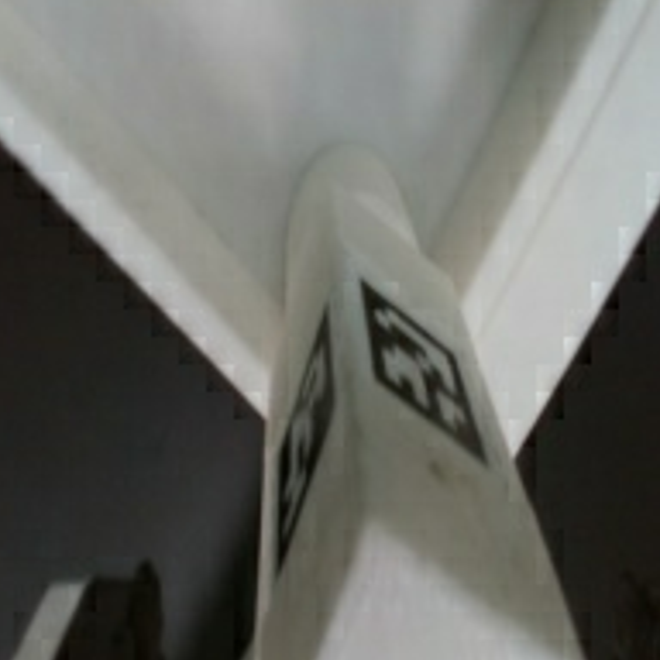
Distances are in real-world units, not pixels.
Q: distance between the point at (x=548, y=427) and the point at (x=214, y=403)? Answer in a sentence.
I get 10.3 centimeters.
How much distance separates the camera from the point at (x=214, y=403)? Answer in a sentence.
It's roughly 16.2 centimeters from the lens.
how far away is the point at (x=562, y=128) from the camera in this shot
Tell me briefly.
Around 11.9 centimeters.
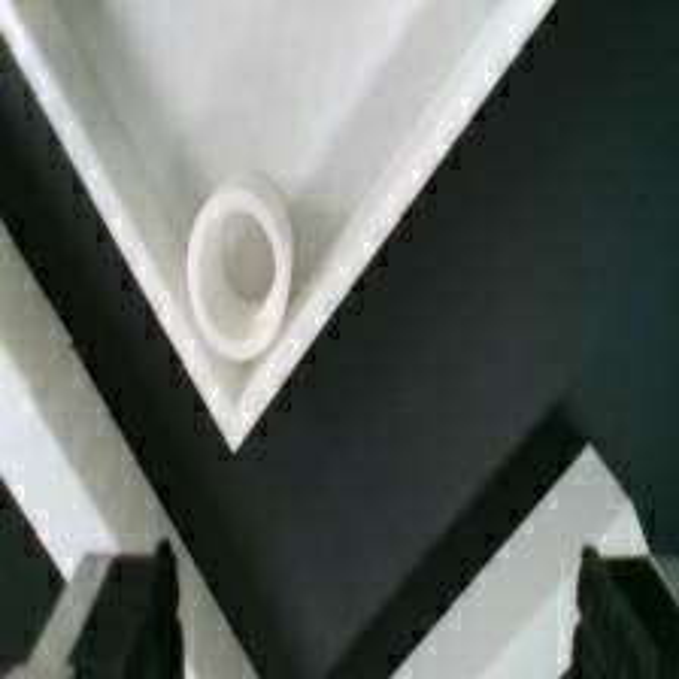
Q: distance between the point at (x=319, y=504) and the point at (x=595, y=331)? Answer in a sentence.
I get 12.0 centimeters.
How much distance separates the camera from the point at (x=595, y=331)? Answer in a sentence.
It's roughly 19.6 centimeters from the lens.
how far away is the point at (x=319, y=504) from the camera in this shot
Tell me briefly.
Around 20.2 centimeters.
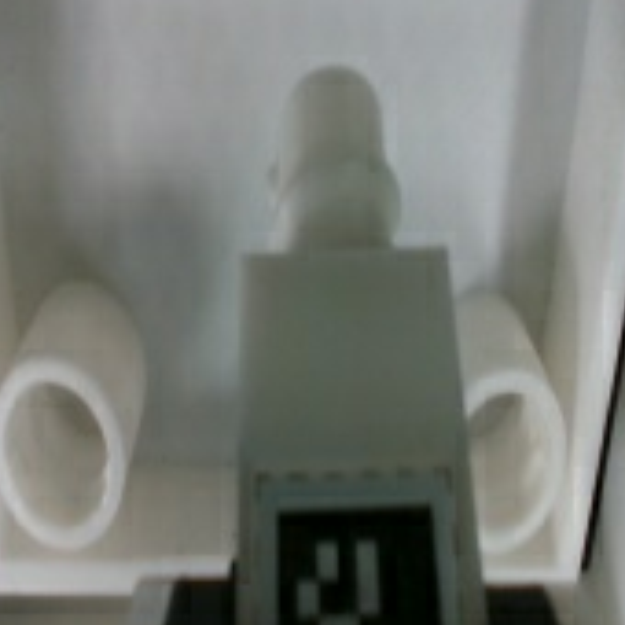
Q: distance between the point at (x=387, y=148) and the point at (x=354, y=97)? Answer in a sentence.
I get 6.8 centimeters.
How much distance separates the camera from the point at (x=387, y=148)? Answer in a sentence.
It's roughly 16.0 centimeters from the lens.
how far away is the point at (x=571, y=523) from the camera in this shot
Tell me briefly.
Around 16.6 centimeters.
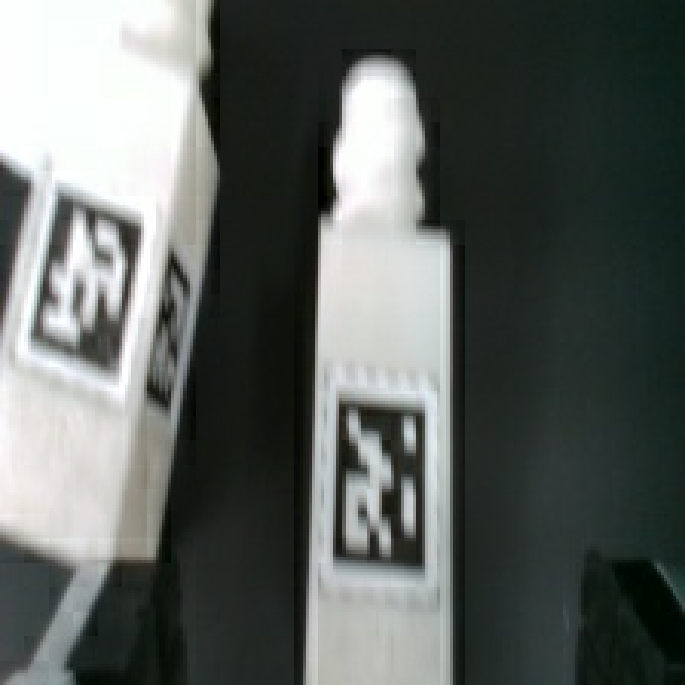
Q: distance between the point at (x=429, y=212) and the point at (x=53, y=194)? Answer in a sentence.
I get 9.8 centimeters.
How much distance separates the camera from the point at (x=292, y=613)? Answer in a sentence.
It's roughly 12.7 centimeters from the lens.
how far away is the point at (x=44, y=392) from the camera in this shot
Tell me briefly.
Around 10.2 centimeters.
